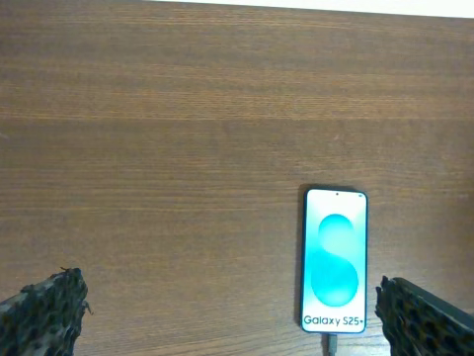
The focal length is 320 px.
Edge to edge, how wide is the slim blue-screened smartphone?
Answer:
75 millimetres
Please tell me how long the slim blue-screened smartphone is.
Answer:
159 millimetres
